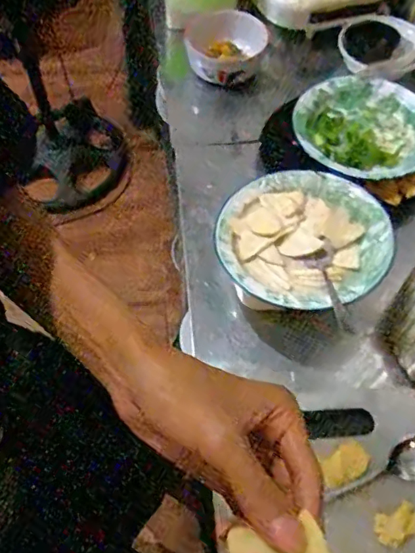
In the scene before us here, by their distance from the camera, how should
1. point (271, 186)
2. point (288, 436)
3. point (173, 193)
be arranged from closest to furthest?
point (288, 436) → point (271, 186) → point (173, 193)

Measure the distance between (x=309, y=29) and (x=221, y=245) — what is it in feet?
1.824

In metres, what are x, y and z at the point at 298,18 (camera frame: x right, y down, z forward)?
(0.170, -0.486, 0.972)

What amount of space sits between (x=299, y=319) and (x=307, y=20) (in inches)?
22.82

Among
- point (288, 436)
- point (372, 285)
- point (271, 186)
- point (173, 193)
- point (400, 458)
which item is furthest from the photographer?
point (173, 193)

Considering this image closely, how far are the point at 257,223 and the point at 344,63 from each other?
1.507ft

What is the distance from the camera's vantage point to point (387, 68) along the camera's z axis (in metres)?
0.968

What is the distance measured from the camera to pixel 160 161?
93.0cm

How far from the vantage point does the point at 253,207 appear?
27.35 inches

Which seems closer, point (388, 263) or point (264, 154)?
point (388, 263)

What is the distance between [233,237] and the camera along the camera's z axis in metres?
0.677

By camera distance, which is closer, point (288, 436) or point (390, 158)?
point (288, 436)

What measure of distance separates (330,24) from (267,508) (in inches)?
36.18

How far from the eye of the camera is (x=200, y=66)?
0.913 meters

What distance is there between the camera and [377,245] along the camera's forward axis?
634 millimetres

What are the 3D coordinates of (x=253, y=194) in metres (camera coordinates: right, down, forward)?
(0.062, -0.114, 0.711)

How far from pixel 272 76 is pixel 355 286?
61.0 centimetres

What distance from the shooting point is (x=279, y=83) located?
41.52 inches

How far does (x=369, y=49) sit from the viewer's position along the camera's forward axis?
99.0cm

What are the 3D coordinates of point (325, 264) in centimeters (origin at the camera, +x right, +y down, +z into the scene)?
(14.3, -1.5, 63.7)

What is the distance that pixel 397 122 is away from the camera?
0.842 m

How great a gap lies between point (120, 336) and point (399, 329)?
46.3 cm

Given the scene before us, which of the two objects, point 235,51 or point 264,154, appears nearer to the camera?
point 264,154
